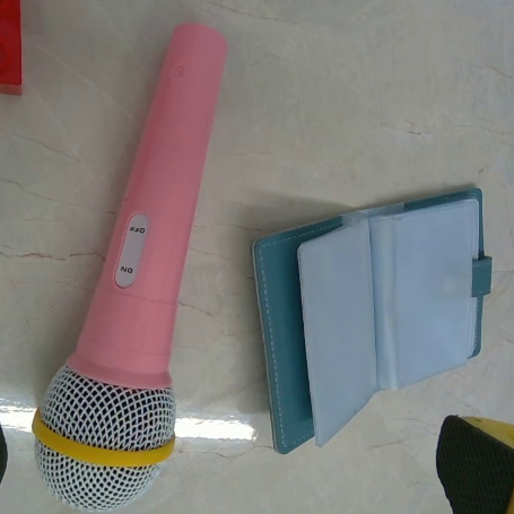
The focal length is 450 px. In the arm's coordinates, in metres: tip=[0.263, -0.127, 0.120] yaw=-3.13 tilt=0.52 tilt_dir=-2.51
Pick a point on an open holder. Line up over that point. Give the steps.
Open holder: at (382, 305)
Where the gripper would land: (137, 346)
Error right in the image ≈ 0.133 m
Error up in the image ≈ -0.005 m (as if seen from straight overhead; perspective puts the point's pixel above the landing spot)
Image right, in the arm's axes = (cos(yaw), sin(yaw)) = (cos(-3.13), sin(-3.13)) = (-1.000, -0.012)
Image up, in the arm's axes = (-sin(yaw), cos(yaw)) = (0.012, -1.000)
Move = error right * image right + error up * image up = 0.133 * (-1.000, -0.012) + (-0.005) * (0.012, -1.000) = (-0.133, 0.003) m
Goal = tip + move = (0.263, -0.127) + (-0.133, 0.003) = (0.130, -0.124) m
Distance to move = sqrt((-0.133)^2 + 0.003^2) = 0.133 m
Lined up to begin with (within 0.02 m)? 0.133 >= 0.02, so no
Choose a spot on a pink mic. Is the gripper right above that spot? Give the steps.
Pink mic: at (150, 261)
Where the gripper would land: (137, 346)
Error right in the image ≈ 0.007 m
Error up in the image ≈ 0.028 m
Image right, in the arm's axes = (cos(yaw), sin(yaw)) = (cos(-3.13), sin(-3.13)) = (-1.000, -0.012)
Image up, in the arm's axes = (-sin(yaw), cos(yaw)) = (0.012, -1.000)
Move = error right * image right + error up * image up = 0.007 * (-1.000, -0.012) + 0.028 * (0.012, -1.000) = (-0.007, -0.028) m
Goal = tip + move = (0.263, -0.127) + (-0.007, -0.028) = (0.256, -0.155) m
Distance to move = sqrt((-0.007)^2 + (-0.028)^2) = 0.029 m
Lined up (within 0.02 m)? 0.029 >= 0.02, so no
